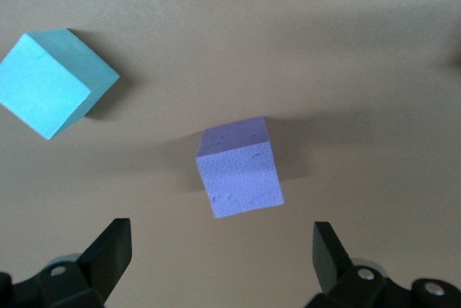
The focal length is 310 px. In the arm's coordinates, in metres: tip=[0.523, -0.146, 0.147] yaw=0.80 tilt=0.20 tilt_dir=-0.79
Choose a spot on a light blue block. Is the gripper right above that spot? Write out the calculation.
Light blue block: at (50, 79)
Spot straight below the gripper: (229, 162)
Offset right in the image: about -0.133 m
Offset up in the image: about 0.073 m
Image right, in the arm's axes = (cos(yaw), sin(yaw)) = (cos(0.80), sin(0.80)) = (0.697, 0.717)
Image up, in the arm's axes = (-sin(yaw), cos(yaw)) = (-0.717, 0.697)
Move = offset right * image right + offset up * image up = -0.133 * (0.697, 0.717) + 0.073 * (-0.717, 0.697) = (-0.145, -0.044) m
Goal = tip + move = (0.523, -0.146) + (-0.145, -0.044) = (0.378, -0.190) m
Distance to move = sqrt((-0.145)^2 + (-0.044)^2) = 0.152 m
Lined up (within 0.02 m)? 0.152 >= 0.02, so no
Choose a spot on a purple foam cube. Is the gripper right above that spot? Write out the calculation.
Purple foam cube: at (235, 156)
Spot straight below the gripper: (229, 162)
Offset right in the image: about 0.004 m
Offset up in the image: about 0.006 m
Image right, in the arm's axes = (cos(yaw), sin(yaw)) = (cos(0.80), sin(0.80)) = (0.697, 0.717)
Image up, in the arm's axes = (-sin(yaw), cos(yaw)) = (-0.717, 0.697)
Move = offset right * image right + offset up * image up = 0.004 * (0.697, 0.717) + 0.006 * (-0.717, 0.697) = (-0.002, 0.007) m
Goal = tip + move = (0.523, -0.146) + (-0.002, 0.007) = (0.521, -0.139) m
Distance to move = sqrt((-0.002)^2 + 0.007^2) = 0.007 m
Lined up (within 0.02 m)? 0.007 < 0.02, so yes
